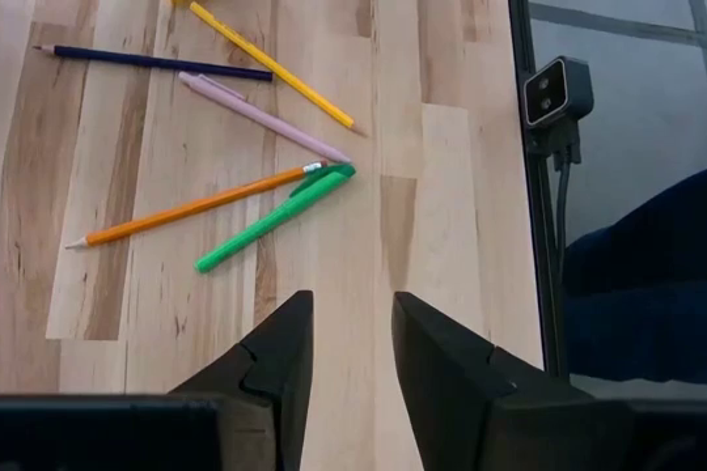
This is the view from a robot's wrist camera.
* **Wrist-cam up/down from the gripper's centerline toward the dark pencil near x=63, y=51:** Up.
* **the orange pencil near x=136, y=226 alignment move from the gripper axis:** 140 millimeters left and 38 millimeters down.
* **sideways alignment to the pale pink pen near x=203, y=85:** 102 millimeters left.
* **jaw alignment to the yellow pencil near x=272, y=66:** 50 millimeters left and 70 millimeters up.
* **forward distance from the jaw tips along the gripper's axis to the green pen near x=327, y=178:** 224 millimeters.
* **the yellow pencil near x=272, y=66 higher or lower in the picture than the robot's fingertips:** Higher.
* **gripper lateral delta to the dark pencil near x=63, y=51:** 203 millimeters left.
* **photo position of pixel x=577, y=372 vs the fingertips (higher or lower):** Lower.
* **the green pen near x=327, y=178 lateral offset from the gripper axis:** 6 millimeters left.
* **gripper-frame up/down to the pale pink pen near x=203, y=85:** 56 millimeters up.
